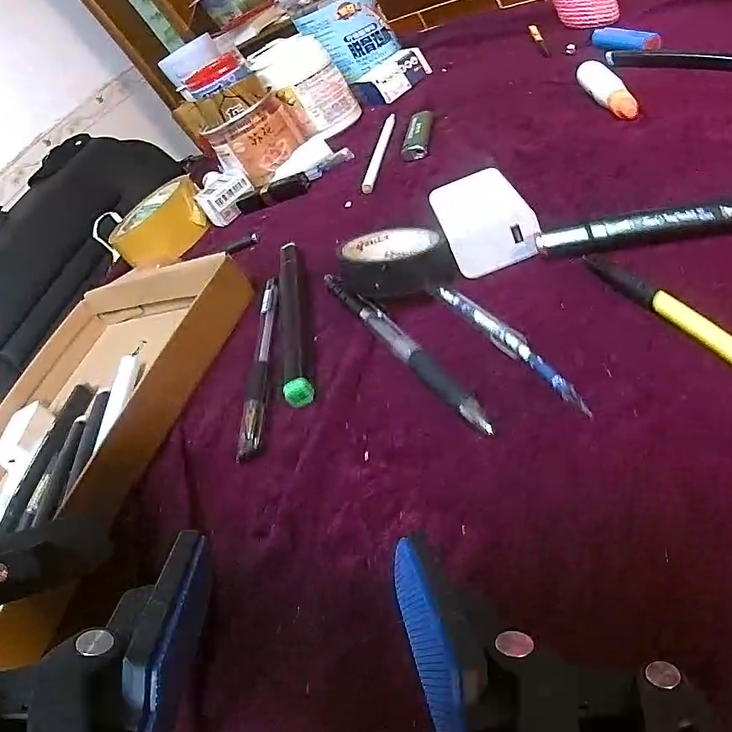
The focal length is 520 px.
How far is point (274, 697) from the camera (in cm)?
16.6
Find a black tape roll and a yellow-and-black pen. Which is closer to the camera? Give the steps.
Black tape roll: at (386, 263), depth ≈ 23.8 cm
Yellow-and-black pen: at (671, 309), depth ≈ 16.4 cm
Compare the depths: 16.4 < 23.8
Answer: yellow-and-black pen
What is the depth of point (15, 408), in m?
0.401
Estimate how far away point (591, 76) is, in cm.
27.9
